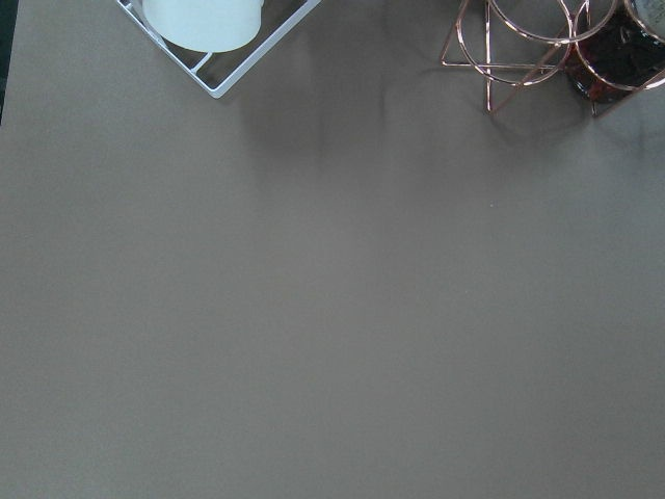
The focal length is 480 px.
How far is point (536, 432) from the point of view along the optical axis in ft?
1.252

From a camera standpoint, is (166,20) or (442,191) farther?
(442,191)

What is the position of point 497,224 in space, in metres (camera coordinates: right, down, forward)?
(0.136, -0.023, 0.400)

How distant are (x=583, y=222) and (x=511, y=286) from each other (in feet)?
0.268

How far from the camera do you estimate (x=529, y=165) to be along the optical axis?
40.6cm

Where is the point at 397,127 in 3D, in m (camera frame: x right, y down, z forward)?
(0.054, -0.105, 0.407)

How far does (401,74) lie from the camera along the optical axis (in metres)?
0.413

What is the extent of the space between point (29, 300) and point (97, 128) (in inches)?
5.92

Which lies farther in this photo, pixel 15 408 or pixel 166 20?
pixel 15 408

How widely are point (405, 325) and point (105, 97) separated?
1.029ft

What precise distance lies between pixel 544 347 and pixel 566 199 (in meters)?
0.125

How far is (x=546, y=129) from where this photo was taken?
1.345ft

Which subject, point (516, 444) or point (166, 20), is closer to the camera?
point (166, 20)

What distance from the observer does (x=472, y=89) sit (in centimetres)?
41.3

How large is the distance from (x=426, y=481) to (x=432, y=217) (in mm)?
209

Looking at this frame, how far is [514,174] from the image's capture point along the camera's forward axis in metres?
0.405

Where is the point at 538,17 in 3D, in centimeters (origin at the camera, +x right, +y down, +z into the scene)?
(18.0, -20.6, 42.2)

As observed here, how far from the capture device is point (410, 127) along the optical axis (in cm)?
40.8

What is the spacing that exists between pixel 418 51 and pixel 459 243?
169mm

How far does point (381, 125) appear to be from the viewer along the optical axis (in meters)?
0.407

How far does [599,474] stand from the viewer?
0.379m
